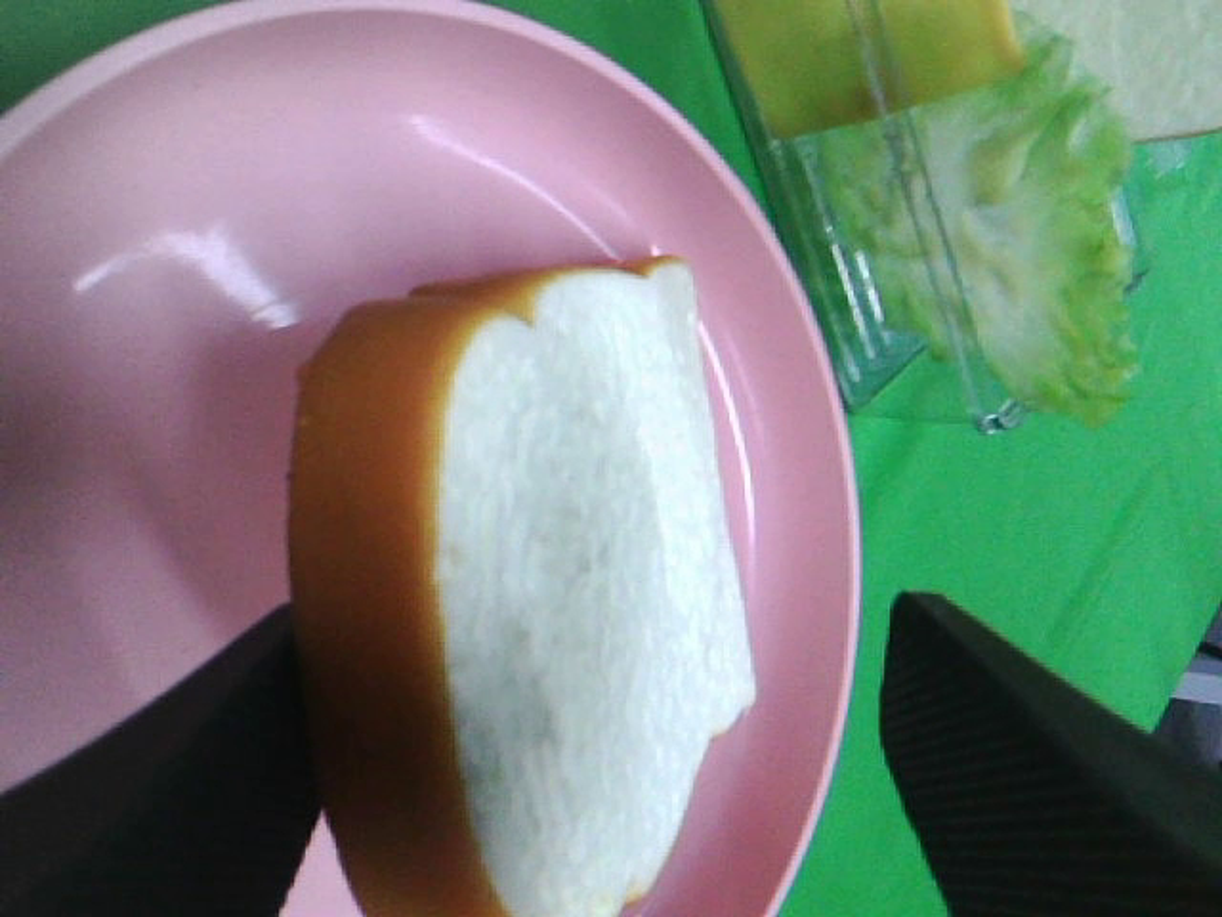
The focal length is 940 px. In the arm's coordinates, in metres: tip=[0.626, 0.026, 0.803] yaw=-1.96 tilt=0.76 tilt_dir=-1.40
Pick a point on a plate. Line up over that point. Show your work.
Plate: at (260, 167)
Where the gripper would land: (362, 588)
Error right in the image ~ -0.021 m
Error up in the image ~ 0.073 m
Image right, in the arm's axes = (cos(yaw), sin(yaw)) = (cos(-1.96), sin(-1.96)) = (-0.379, -0.925)
Image up, in the arm's axes = (-sin(yaw), cos(yaw)) = (0.925, -0.379)
Move = error right * image right + error up * image up = -0.021 * (-0.379, -0.925) + 0.073 * (0.925, -0.379) = (0.075, -0.008) m
New position = tip + move = (0.626, 0.026) + (0.075, -0.008) = (0.701, 0.018) m
Distance to move = sqrt(0.075**2 + (-0.008)**2) = 0.075 m
Lined up already (within 0.02 m)? 0.075 >= 0.02, so no
